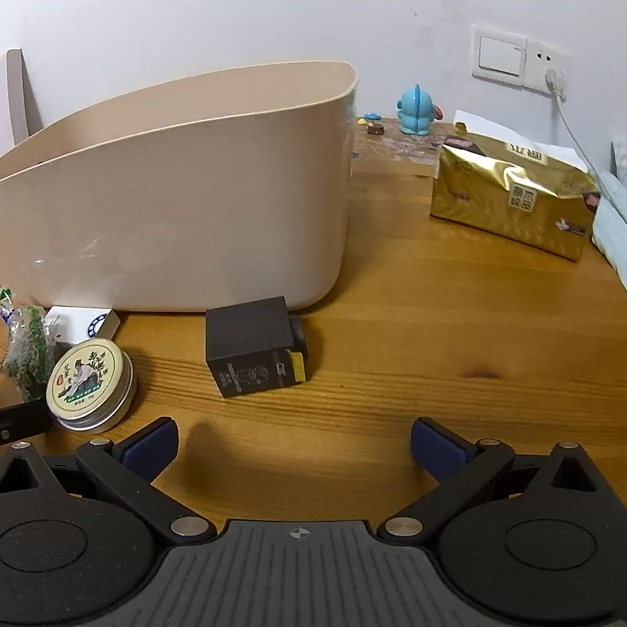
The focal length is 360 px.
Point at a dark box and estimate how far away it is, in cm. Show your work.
Location: (253, 352)
Endpoints: (205, 356), (305, 337)
Span in the image = sqrt((305 - 205)**2 + (356 - 337)**2) = 102 px
Physical span ~ 4.6 cm
Depth = focal length * physical span / span in the image = 360 * 4.6 / 102 = 16.2 cm
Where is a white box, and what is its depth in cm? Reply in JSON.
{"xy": [83, 323], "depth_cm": 20.3}
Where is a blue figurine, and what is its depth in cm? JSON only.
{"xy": [416, 111], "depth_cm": 38.8}
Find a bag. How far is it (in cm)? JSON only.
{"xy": [27, 355], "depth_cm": 16.4}
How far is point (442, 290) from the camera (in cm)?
21.5
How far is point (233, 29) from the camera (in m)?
0.392
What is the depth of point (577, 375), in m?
0.163
